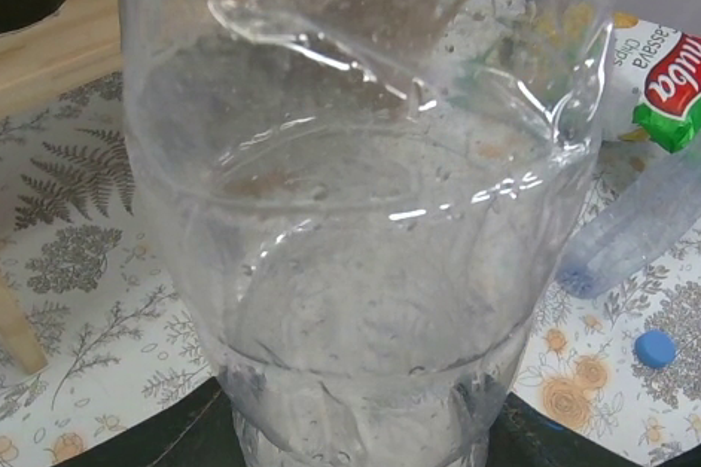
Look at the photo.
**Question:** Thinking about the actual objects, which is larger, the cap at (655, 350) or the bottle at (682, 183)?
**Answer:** The bottle.

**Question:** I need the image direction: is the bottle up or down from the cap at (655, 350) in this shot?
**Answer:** Up.

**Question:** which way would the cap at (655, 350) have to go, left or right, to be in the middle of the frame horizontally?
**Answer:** Left.

